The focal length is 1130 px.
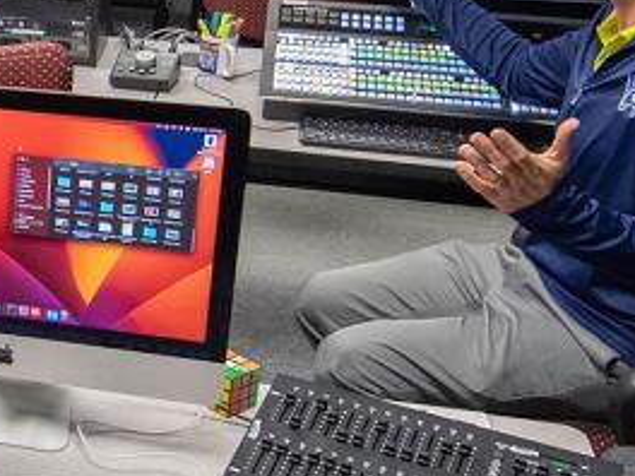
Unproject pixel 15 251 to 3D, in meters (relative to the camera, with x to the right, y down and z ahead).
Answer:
(-0.34, 0.02, 1.26)

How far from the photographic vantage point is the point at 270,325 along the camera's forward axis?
9.82 feet

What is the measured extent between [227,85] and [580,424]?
109 cm

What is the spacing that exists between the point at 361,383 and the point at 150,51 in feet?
3.12

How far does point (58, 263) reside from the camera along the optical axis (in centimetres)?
126

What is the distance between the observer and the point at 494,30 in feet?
7.93

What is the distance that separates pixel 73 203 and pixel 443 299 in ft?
3.70

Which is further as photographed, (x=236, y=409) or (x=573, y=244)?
(x=573, y=244)

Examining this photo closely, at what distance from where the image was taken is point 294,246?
3455 millimetres

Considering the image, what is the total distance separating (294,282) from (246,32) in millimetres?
847

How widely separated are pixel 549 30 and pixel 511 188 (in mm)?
1188

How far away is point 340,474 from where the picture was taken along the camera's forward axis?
4.06ft

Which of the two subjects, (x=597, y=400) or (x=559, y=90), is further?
(x=559, y=90)

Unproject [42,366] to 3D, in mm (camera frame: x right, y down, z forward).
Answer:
(-319, 150, 1303)

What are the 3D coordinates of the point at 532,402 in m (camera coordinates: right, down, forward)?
(0.33, 0.26, 1.89)

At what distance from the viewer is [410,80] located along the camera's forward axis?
7.94 ft

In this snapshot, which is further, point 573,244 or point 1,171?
point 573,244

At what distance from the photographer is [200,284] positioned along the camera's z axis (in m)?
1.27

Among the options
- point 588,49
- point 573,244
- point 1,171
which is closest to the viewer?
point 1,171

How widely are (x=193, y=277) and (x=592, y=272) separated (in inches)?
36.2

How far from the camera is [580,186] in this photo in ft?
6.88

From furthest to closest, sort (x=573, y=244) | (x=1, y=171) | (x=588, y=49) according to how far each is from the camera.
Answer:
(x=588, y=49) > (x=573, y=244) > (x=1, y=171)

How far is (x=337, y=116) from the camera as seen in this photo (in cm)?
234
